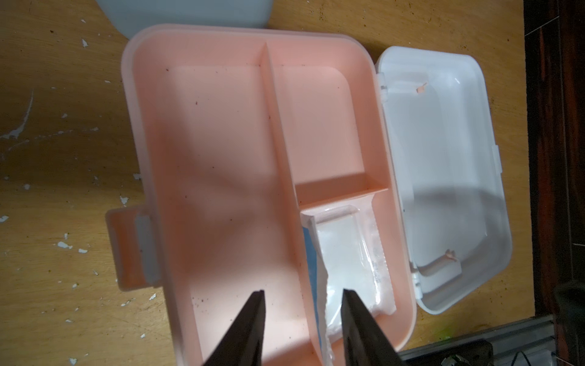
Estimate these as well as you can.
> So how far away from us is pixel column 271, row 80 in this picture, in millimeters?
roughly 133 mm
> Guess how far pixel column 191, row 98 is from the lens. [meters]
roughly 0.129 m
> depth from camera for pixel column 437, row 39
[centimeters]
roughly 36.1 cm
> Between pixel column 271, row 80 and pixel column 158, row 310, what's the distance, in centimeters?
roughly 23.8 cm
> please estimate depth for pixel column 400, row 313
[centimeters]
roughly 16.3 cm
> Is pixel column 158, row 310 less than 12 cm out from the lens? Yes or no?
no
